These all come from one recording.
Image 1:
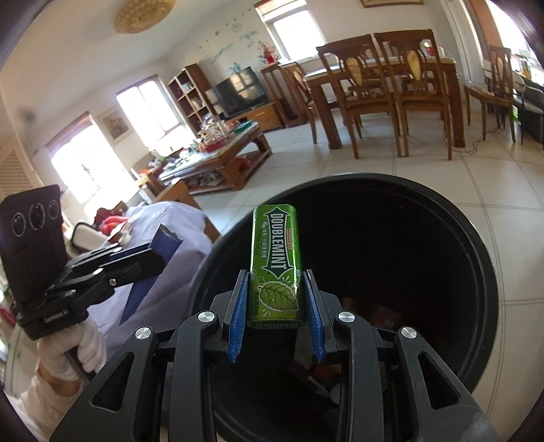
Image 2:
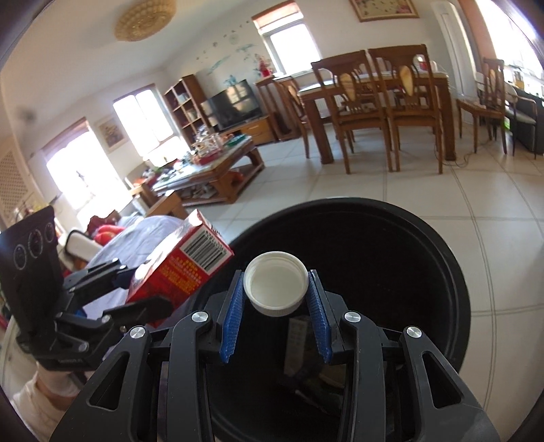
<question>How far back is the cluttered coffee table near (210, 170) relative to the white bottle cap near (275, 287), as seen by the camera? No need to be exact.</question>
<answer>Approx. 6ft</answer>
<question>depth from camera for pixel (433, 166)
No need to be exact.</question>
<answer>Approx. 4ft</answer>
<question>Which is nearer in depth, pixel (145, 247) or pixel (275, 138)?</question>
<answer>Pixel (145, 247)</answer>
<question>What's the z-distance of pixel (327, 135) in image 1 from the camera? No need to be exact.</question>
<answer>Approx. 6ft</answer>
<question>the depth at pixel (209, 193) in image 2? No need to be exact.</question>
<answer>Approx. 8ft</answer>
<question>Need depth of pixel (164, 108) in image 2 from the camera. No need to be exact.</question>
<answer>Approx. 12ft</answer>
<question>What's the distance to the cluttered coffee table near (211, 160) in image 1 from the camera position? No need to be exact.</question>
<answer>Approx. 6ft</answer>
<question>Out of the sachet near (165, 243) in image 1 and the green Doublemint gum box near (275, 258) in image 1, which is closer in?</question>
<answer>The green Doublemint gum box</answer>
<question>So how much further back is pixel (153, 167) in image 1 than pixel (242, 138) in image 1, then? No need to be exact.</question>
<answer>Approx. 3ft</answer>
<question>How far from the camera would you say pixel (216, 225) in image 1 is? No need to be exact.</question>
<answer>Approx. 6ft</answer>
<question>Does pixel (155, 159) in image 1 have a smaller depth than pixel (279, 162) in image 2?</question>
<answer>No</answer>
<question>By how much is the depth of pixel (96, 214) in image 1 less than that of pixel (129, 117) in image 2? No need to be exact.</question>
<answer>3ft</answer>
